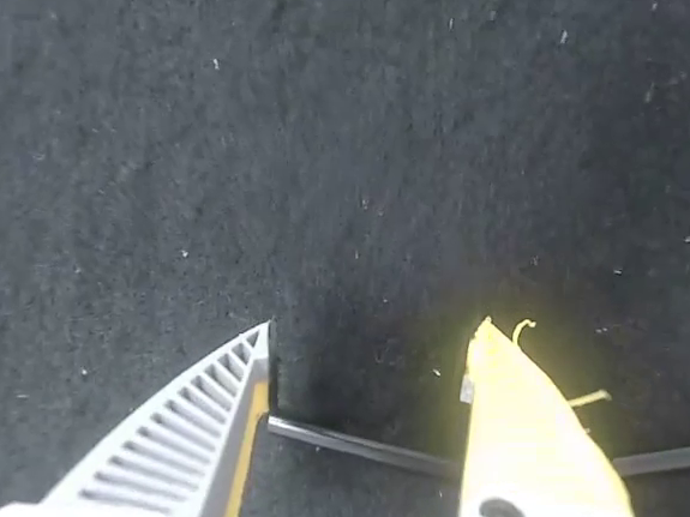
> How far back from the lens is pixel <159, 42> in inches? Just the number.
5.9
> How far back from the lens is pixel <401, 91> in inches? Just the number.
5.8
> How far back from the lens is pixel <238, 162> in inches? Just the number.
5.7
> How far back from the lens is pixel <396, 360> in inches? Just the number.
5.5
> How far back from the lens is pixel <294, 86> in inches? Just the number.
5.8
> How far back from the lens is pixel <491, 458> in inches? Just the number.
3.2
> what depth is pixel <486, 44> at
Use inches. Just the number.
5.8
> What's the spatial distance between pixel <486, 44> and pixel <401, 91> in inches? Just the number.
1.0
